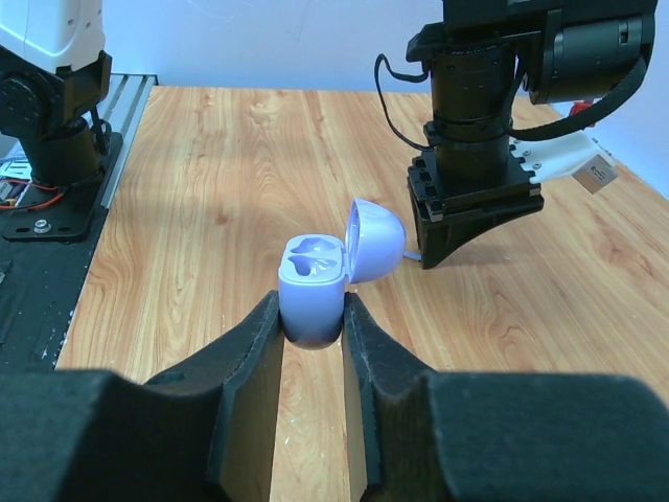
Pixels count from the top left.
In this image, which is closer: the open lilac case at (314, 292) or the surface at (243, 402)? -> the surface at (243, 402)
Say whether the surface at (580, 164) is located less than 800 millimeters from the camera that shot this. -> yes
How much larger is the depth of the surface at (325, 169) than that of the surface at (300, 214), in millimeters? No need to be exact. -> Around 72 millimeters deeper.
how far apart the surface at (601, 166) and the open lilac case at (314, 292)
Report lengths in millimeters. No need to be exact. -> Around 307 millimeters, point to point.
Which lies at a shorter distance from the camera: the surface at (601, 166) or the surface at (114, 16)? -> That's the surface at (601, 166).
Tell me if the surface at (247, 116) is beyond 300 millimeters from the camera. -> yes
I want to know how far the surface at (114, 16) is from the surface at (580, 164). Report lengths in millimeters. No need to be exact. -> Just about 669 millimeters.
